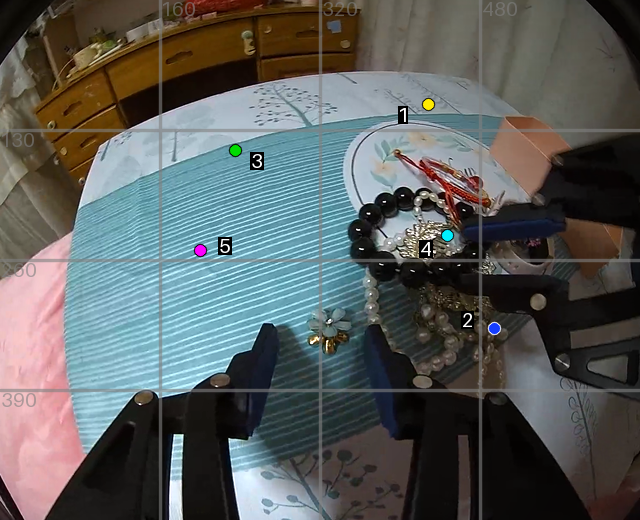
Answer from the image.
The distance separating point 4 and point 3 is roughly 17.8 centimetres.
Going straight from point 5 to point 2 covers 18.8 centimetres.
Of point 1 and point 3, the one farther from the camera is point 1.
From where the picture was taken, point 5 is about 15.0 centimetres away.
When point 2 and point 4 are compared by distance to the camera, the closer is point 2.
